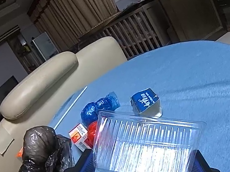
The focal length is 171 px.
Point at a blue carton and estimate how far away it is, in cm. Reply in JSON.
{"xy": [147, 103], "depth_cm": 38.4}
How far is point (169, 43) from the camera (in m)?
2.242
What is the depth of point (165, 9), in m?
1.689
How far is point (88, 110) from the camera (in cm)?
47.7
